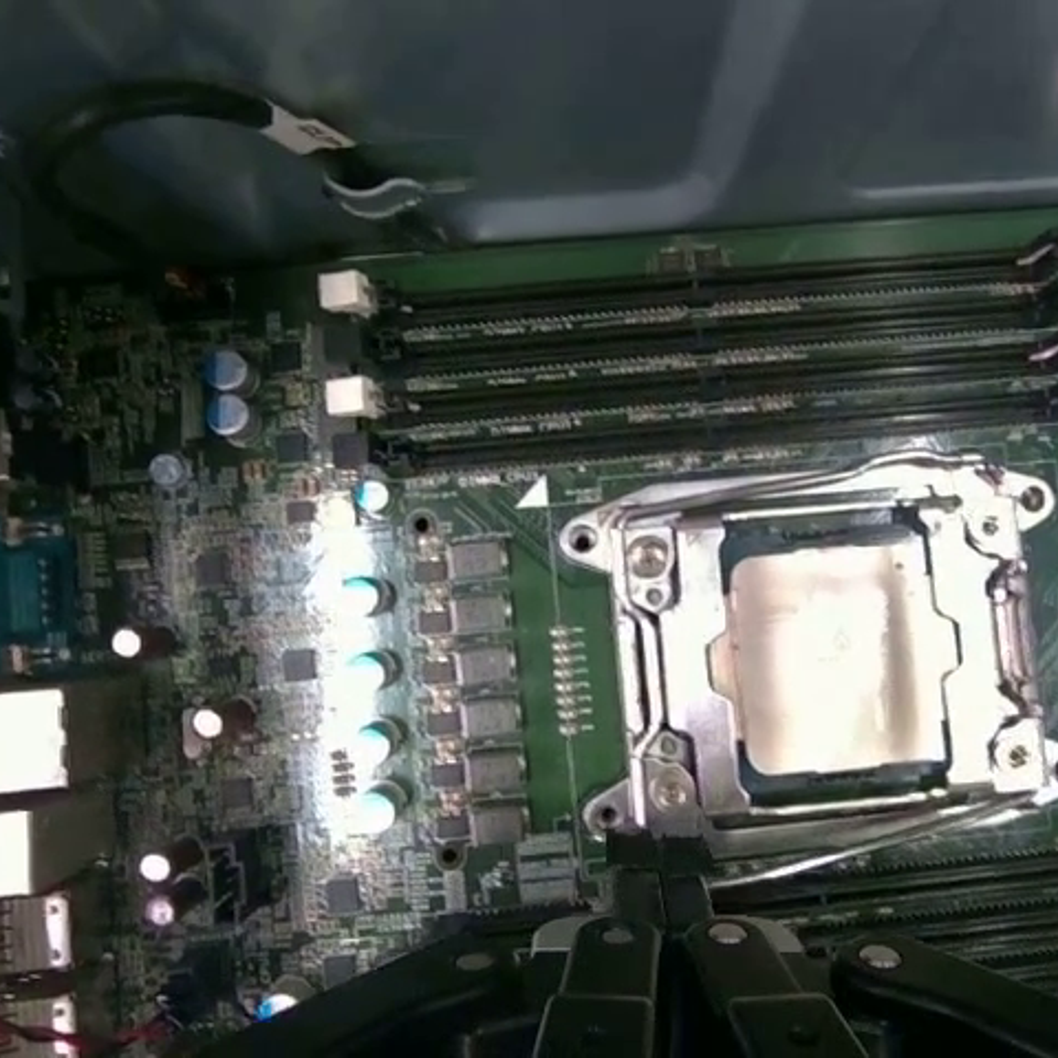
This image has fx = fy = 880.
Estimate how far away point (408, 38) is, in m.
0.124
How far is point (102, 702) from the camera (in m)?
0.161
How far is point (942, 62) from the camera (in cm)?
13.7
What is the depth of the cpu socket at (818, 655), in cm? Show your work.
Physical size ≈ 8.4 cm
Endpoints: (620, 678), (1029, 631)
Size in pixels = √((1029 - 620)² + (678 - 631)²) = 412 px
Distance = focal length · physical size / size in pixels = 880 · 8.4 / 412 = 17.9 cm
